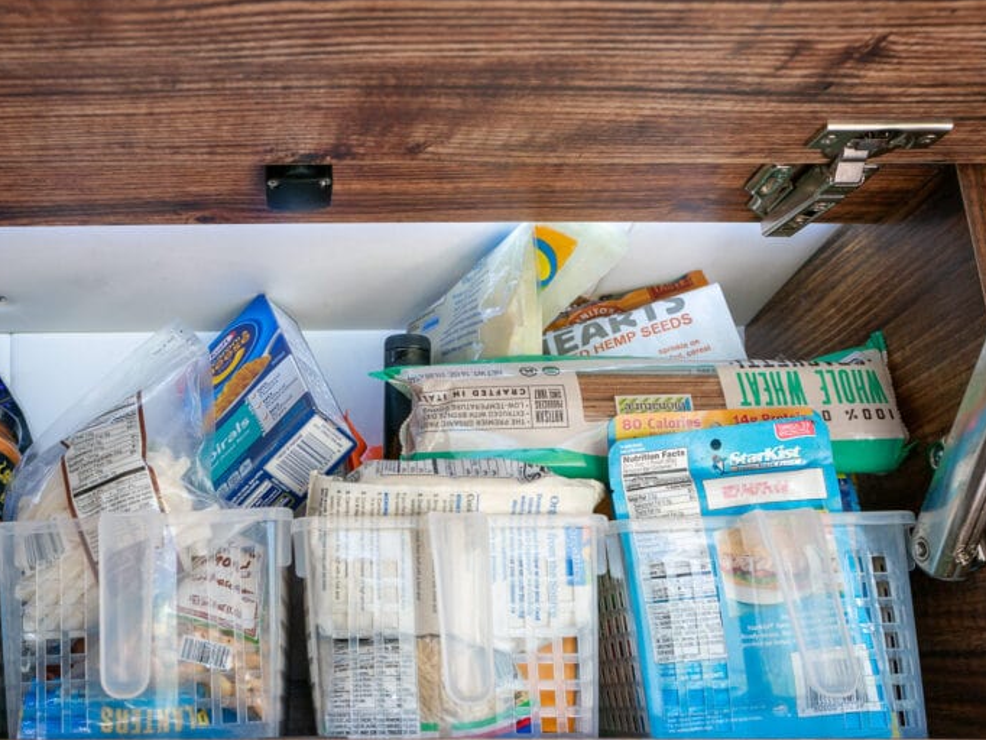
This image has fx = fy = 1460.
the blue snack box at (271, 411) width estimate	7.3 cm
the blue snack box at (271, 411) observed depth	86.6 cm
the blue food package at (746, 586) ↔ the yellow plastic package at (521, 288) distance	23.3 cm
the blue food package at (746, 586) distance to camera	73.2 cm
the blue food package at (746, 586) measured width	11.9 cm
